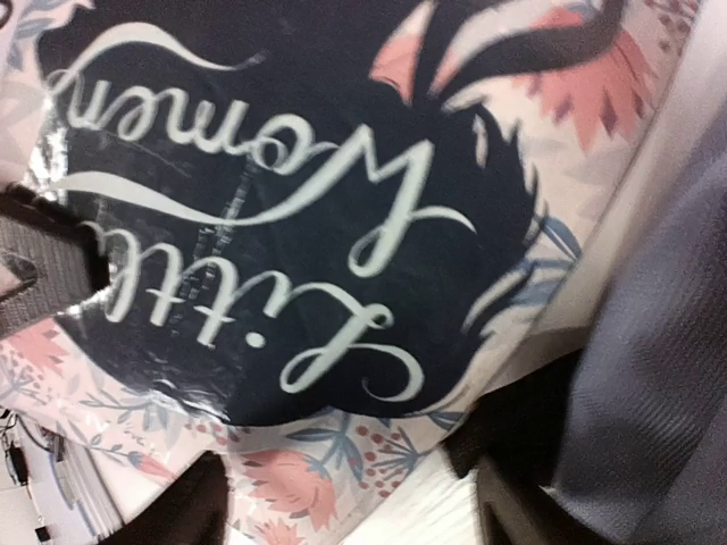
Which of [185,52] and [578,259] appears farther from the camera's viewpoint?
[578,259]

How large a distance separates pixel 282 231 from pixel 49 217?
0.193 ft

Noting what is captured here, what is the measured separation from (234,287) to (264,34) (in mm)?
56

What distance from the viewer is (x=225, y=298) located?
0.289 feet

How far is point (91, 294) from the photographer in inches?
3.21

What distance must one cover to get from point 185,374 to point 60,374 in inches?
1.89

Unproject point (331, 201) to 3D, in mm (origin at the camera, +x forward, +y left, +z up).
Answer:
(80, 5, 15)

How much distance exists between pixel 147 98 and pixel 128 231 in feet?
0.102

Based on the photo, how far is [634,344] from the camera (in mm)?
74

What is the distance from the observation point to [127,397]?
100 mm

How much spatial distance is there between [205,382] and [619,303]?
108mm

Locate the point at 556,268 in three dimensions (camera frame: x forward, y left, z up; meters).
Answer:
(0.087, -0.049, 0.001)

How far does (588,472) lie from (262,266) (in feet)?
0.308

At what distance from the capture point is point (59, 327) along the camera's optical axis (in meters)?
0.092

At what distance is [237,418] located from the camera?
10.0 cm

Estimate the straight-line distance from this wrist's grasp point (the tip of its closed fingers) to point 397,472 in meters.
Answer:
0.015

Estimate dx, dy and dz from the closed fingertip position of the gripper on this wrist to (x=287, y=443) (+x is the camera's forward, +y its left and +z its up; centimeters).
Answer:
(0.6, 2.1, 0.4)

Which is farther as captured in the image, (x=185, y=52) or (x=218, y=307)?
(x=218, y=307)

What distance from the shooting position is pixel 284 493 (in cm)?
10.4

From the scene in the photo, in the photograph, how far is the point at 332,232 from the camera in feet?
0.271

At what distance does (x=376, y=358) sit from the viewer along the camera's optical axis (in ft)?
0.299

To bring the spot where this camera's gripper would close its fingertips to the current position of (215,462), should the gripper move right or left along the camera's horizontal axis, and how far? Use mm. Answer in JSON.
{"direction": "left", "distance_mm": 39}

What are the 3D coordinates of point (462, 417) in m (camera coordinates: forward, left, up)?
(0.099, -0.029, -0.039)

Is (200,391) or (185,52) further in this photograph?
(200,391)

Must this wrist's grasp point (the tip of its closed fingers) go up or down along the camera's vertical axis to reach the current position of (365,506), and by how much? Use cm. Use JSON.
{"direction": "down", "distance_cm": 2.0}
